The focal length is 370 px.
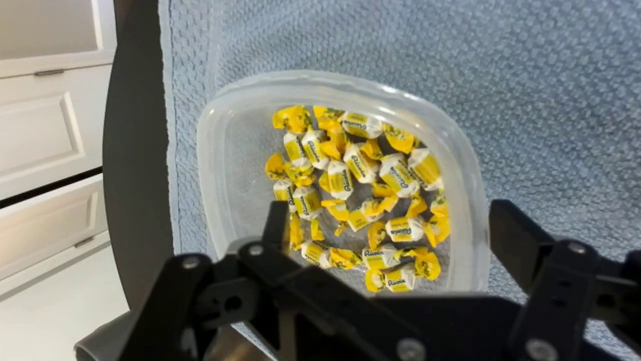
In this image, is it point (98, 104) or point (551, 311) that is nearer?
point (551, 311)

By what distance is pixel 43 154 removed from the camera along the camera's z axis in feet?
4.912

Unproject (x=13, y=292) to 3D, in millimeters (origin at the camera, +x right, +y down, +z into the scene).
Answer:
(-1413, 507, 1686)

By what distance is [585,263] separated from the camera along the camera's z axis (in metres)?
0.107

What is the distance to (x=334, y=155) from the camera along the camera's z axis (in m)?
0.222

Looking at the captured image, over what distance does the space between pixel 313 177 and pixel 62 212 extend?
1.830 metres

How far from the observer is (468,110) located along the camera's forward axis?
187 mm

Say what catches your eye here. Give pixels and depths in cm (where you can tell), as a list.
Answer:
- clear plastic bowl (213, 151)
- candy (345, 175): 22.6 cm

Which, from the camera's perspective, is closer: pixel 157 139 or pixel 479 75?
pixel 479 75

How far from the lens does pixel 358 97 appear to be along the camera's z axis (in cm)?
19.8

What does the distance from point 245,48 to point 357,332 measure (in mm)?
224

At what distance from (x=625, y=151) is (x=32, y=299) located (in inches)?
88.70

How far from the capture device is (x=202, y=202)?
34.9 centimetres

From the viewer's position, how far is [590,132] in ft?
0.539

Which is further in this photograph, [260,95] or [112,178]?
[112,178]

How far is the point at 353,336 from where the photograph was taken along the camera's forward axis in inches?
2.91

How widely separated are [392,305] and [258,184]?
21.0 centimetres

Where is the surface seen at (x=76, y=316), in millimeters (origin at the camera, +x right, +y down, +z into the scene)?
(-1161, 638, 1736)
